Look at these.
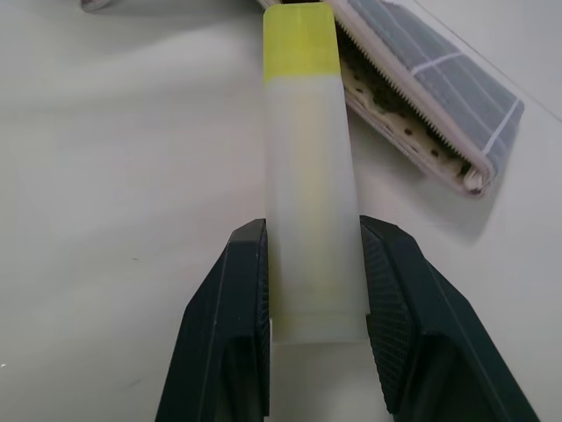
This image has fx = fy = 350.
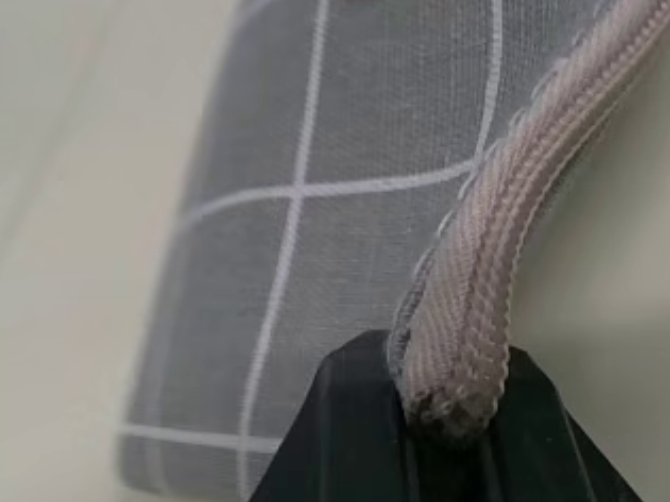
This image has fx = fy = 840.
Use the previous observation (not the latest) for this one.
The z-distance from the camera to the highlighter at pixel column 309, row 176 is 9.1 centimetres.
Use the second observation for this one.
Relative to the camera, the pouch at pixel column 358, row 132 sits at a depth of 12.6 centimetres.
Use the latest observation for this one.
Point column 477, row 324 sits 7.5 centimetres from the camera.
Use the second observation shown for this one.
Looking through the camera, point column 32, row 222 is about 27.1 centimetres away.
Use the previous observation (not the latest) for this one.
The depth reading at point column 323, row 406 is 7.8 centimetres.
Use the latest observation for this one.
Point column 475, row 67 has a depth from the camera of 11.5 centimetres.
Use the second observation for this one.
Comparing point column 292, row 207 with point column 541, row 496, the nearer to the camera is point column 541, row 496.
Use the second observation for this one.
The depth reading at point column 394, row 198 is 11.5 centimetres.
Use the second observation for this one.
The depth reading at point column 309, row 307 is 11.8 centimetres.
